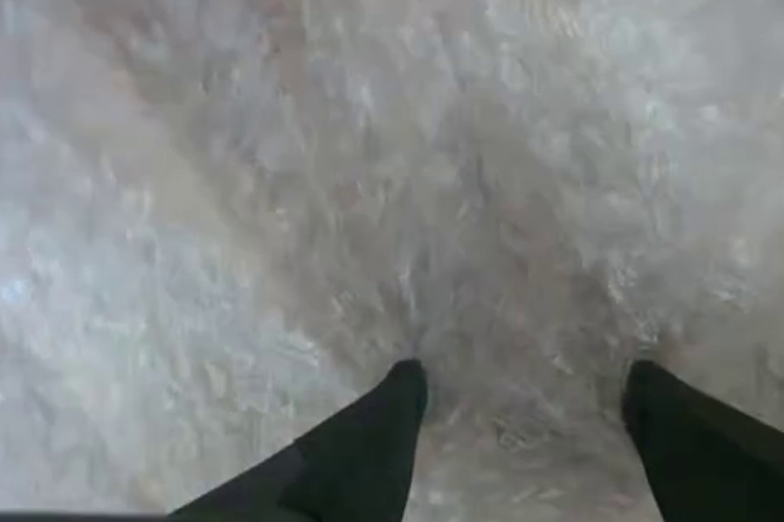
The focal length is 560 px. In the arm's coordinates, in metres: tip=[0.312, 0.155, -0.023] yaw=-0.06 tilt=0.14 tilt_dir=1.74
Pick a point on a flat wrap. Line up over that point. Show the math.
Flat wrap: at (512, 413)
Spot straight below the gripper: (525, 391)
Error right in the picture ≈ -0.003 m
Error up in the picture ≈ 0.000 m
Picture right, in the arm's axes = (cos(yaw), sin(yaw)) = (cos(-0.06), sin(-0.06)) = (0.998, -0.060)
Picture up, in the arm's axes = (-sin(yaw), cos(yaw)) = (0.060, 0.998)
Move = error right × picture right + error up × picture up = -0.003 × (0.998, -0.060) + 0.000 × (0.060, 0.998) = (-0.003, 0.000) m
Goal = tip + move = (0.312, 0.155) + (-0.003, 0.000) = (0.309, 0.155) m
Distance to move = √((-0.003)² + 0.000²) = 0.003 m
Already lined up (within 0.02 m)? 0.003 < 0.02, so yes
